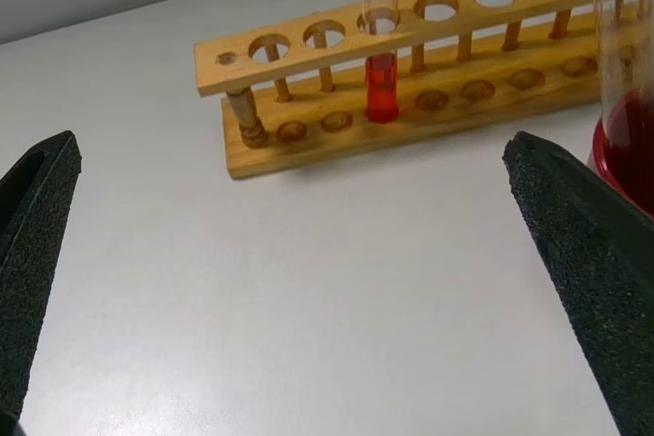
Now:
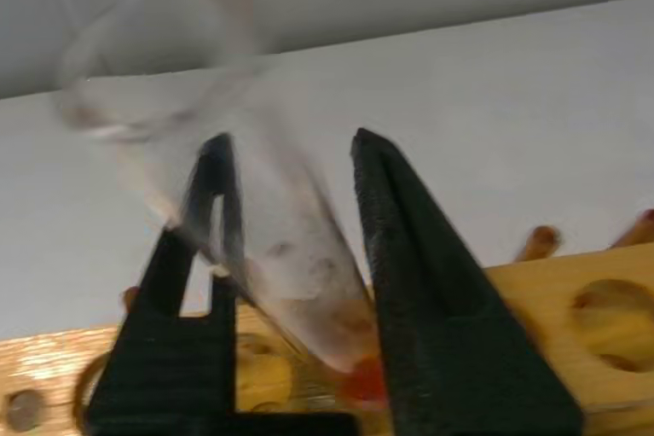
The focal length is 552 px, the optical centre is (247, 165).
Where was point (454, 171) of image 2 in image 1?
hidden
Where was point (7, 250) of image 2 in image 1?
[152, 84]
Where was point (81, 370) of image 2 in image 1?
[232, 47]
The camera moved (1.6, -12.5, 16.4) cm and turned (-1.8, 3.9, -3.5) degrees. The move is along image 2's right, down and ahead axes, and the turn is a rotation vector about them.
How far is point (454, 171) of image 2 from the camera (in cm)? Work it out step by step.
In image 1: hidden, so can't triangulate
Depth by eye ≈ 25.3 cm
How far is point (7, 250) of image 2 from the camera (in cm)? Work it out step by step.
In image 1: (152, 84)
Lens distortion: small
Corrected for the turn = (152, 84) rotated by (1.8, -3.9, 3.5) degrees = (118, 58)
Disparity in y = 58 − 250 = -192 px
Pixels from centre = 58 − 165 = -107 px
Depth = (focal length × move down − pixels from centre × move ahead) ÷ disparity = (552 × (-12.5) − (-107) × 16.4) ÷ (-192) = (-6900 − (-1754.8)) ÷ (-192) = -5145.2 ÷ (-192) = 26.8 cm
